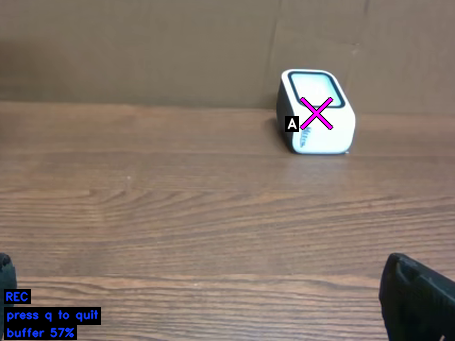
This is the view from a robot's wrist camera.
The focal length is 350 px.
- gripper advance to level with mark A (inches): 14.9
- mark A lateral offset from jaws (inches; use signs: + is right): 6.7
